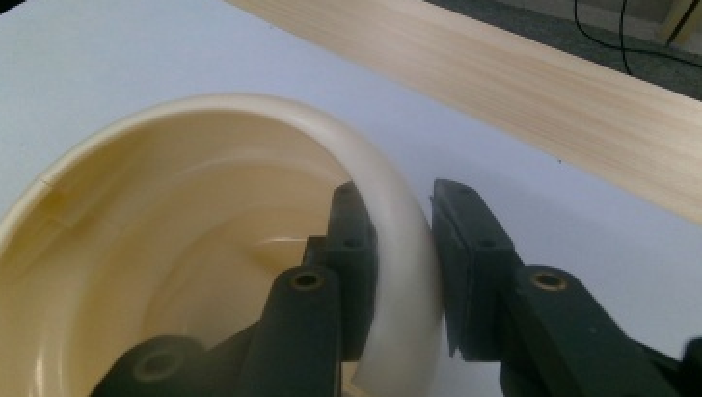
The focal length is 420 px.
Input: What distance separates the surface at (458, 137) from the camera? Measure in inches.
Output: 8.5in
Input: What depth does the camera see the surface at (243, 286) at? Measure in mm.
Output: 170mm
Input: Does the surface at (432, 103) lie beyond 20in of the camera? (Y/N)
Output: N
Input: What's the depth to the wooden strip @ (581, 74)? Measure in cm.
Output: 26.0cm
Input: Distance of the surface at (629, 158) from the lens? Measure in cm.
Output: 22.5cm
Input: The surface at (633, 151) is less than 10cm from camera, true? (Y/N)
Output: N
